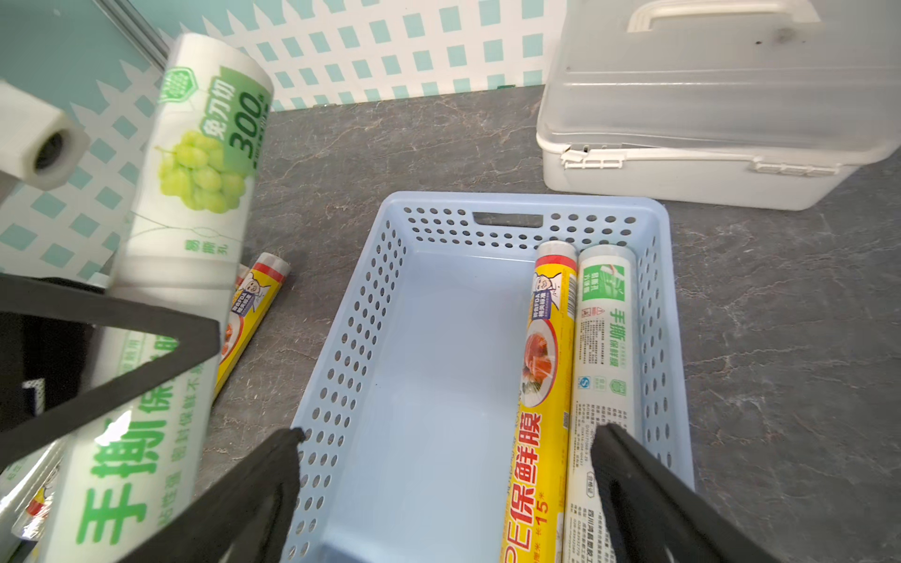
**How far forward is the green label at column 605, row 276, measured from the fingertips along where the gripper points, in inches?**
7.1 in.

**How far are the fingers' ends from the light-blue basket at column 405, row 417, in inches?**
8.8 in.

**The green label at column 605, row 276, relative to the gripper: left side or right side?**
Right.

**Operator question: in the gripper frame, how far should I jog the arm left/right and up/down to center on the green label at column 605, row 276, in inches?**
Right: 5.4 in and down: 1.4 in.

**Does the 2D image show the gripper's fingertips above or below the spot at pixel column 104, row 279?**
Below.

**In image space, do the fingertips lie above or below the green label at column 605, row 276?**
Below.

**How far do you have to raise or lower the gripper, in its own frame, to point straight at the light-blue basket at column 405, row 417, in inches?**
Down: 6.3 in.

